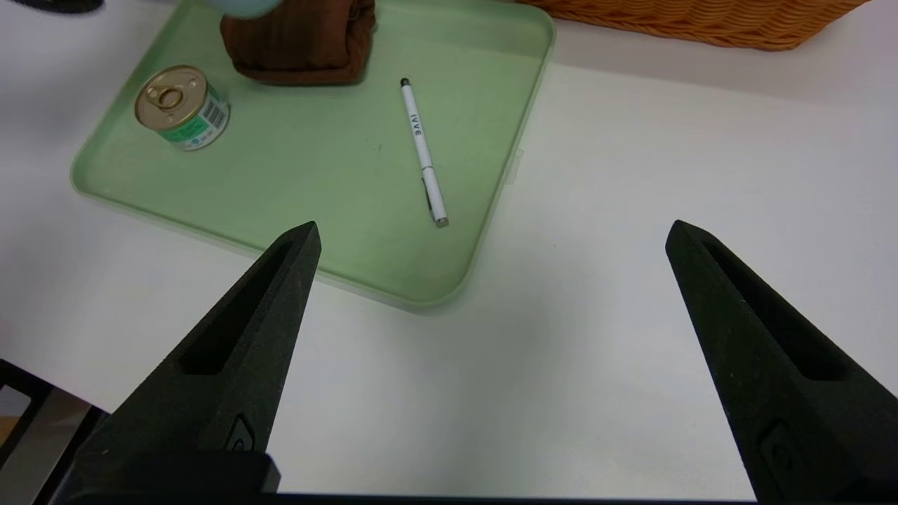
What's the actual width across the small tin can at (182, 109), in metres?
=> 0.074 m
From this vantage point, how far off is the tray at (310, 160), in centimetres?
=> 37.0 cm
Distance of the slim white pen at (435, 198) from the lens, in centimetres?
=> 32.8 cm
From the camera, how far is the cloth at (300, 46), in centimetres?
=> 35.5 cm
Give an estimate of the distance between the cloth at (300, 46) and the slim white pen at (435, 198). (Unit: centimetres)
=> 16.5 cm
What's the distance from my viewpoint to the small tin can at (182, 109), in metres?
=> 0.370 m
